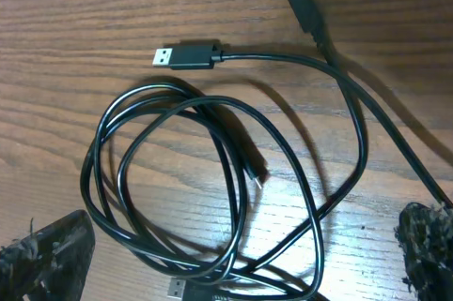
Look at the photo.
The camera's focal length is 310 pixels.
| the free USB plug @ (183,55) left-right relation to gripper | left |
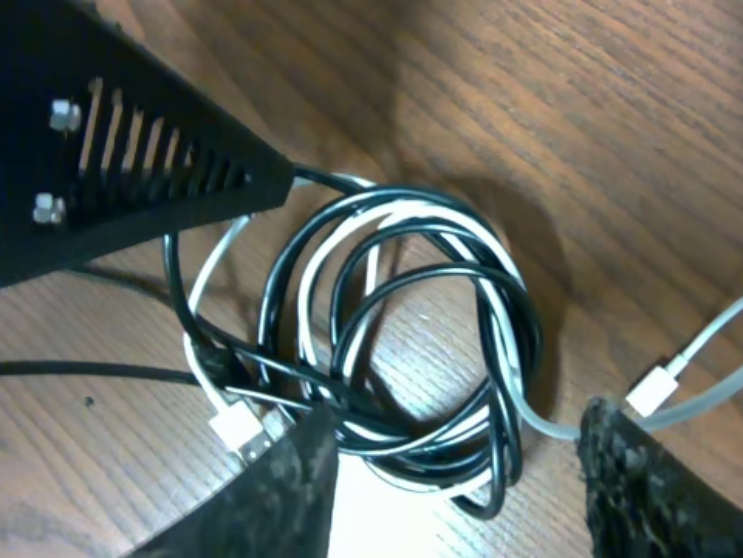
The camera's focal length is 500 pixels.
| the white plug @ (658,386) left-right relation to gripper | right |
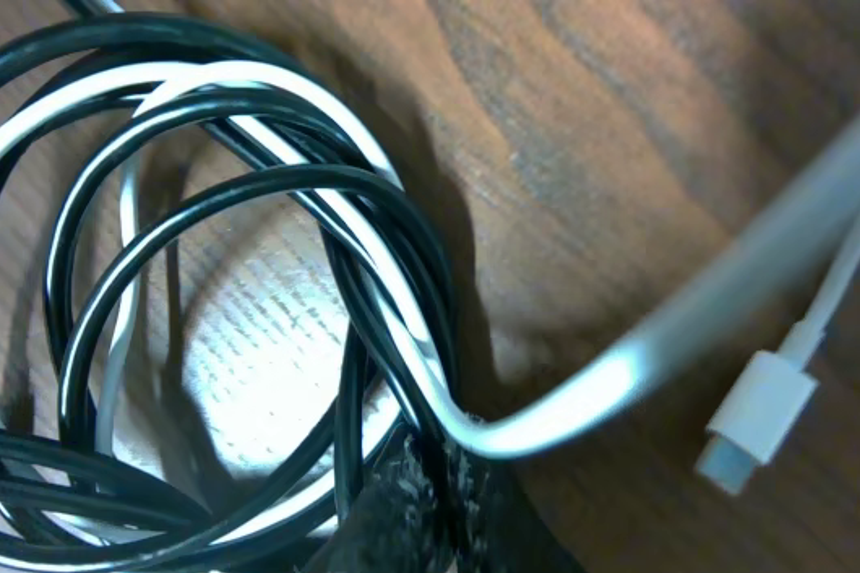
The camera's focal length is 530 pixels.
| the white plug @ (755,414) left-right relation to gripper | right |
